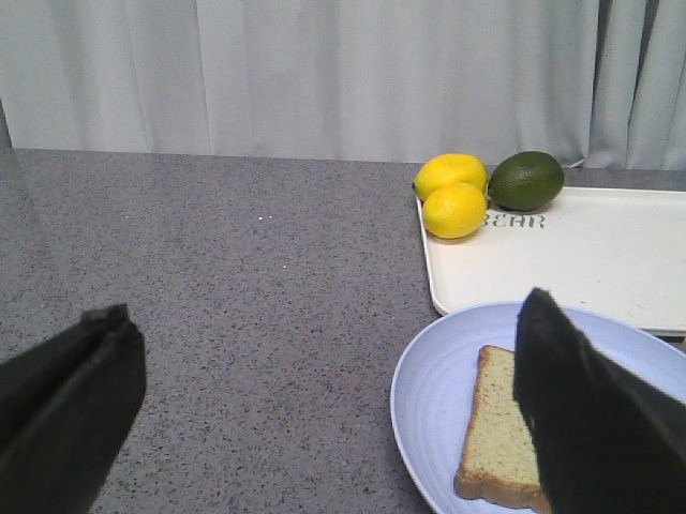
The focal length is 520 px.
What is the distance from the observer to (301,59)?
686 millimetres

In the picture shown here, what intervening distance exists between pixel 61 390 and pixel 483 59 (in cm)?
68.9

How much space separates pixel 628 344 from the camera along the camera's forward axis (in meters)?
0.39

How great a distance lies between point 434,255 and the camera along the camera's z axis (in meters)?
0.53

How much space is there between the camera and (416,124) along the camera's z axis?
2.400 ft

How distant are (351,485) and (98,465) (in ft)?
0.86

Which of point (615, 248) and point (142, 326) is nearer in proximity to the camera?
point (142, 326)

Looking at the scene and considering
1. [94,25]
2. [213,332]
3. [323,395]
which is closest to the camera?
[323,395]

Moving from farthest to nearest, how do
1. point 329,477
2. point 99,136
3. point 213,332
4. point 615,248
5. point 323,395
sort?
point 99,136, point 615,248, point 213,332, point 323,395, point 329,477

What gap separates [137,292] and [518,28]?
1.765ft

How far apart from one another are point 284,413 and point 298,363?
0.05m

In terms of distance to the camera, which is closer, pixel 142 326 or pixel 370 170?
pixel 142 326

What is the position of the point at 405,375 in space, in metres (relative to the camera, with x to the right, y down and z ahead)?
(0.042, 0.097, 0.360)

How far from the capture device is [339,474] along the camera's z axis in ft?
1.05

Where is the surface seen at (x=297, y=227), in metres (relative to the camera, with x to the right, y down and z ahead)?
(-0.052, -0.006, 0.585)

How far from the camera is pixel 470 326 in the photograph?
1.341ft

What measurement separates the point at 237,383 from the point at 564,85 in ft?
1.84

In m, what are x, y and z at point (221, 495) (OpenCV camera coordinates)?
(-0.071, 0.153, 0.309)

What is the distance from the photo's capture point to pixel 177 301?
18.40 inches

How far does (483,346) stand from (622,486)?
1.067ft

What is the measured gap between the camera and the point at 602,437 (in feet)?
0.25

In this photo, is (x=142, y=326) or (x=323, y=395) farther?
(x=142, y=326)

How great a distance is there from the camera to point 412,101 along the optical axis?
714 mm
